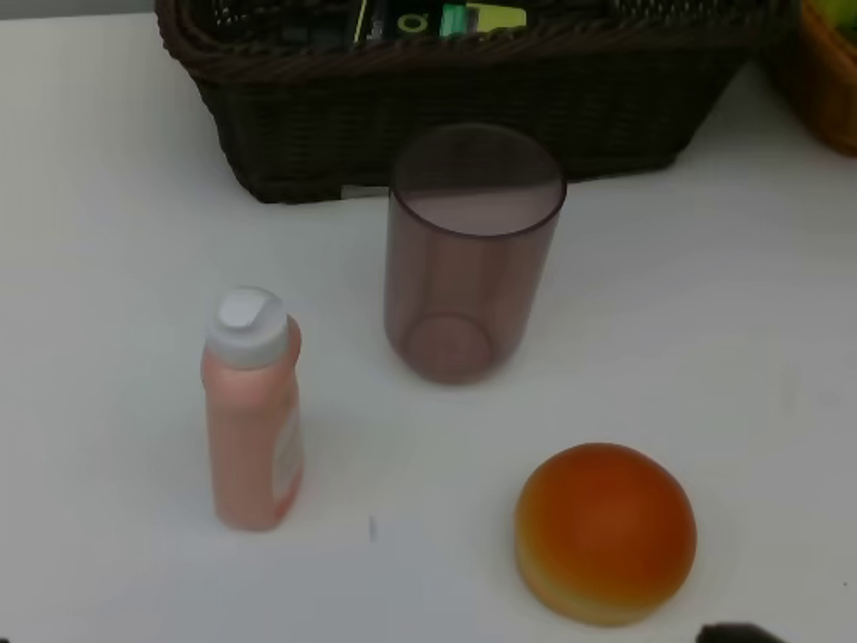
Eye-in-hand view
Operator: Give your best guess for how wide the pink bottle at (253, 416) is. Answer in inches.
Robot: approx. 1.4 in
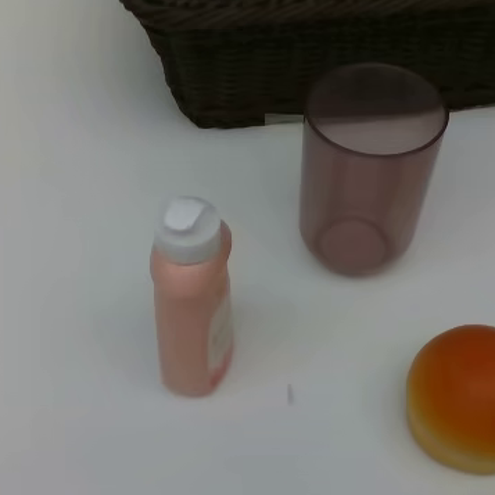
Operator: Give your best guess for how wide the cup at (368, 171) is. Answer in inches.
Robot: approx. 2.5 in
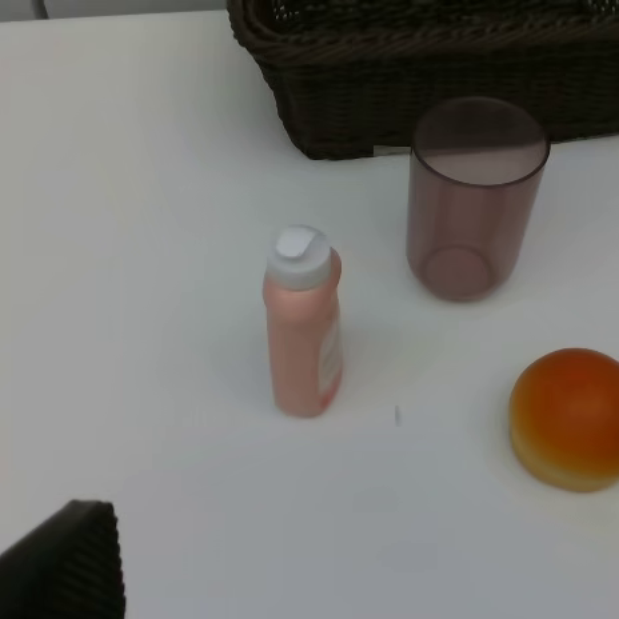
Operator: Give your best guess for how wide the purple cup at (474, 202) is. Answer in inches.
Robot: approx. 2.5 in
